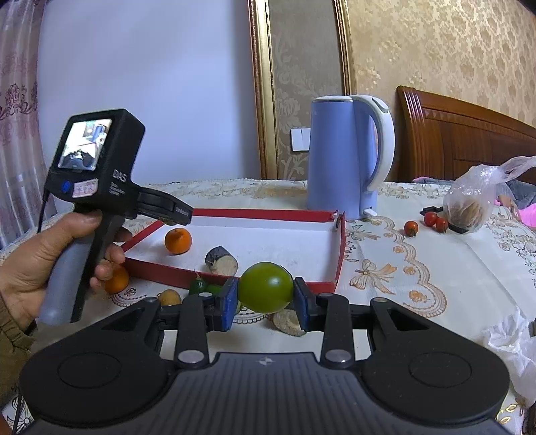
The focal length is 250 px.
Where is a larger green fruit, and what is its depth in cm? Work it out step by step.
Pixel: (265, 286)
Endpoints: (265, 262), (265, 313)
Size in the image = 313 - 262 = 51 px
True size ~ 2.9 cm
Depth = focal length * true size / size in the image = 250 * 2.9 / 51 = 14.2 cm
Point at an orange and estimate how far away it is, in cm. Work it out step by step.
Pixel: (177, 240)
Endpoints: (164, 241), (192, 241)
Size in the image = 192 - 164 = 28 px
True size ~ 4.4 cm
Depth = focal length * true size / size in the image = 250 * 4.4 / 28 = 39.3 cm
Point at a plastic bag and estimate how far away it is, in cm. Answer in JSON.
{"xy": [469, 200], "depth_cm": 32.2}
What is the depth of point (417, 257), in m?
0.315
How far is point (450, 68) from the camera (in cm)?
84.3
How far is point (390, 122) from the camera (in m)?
0.346
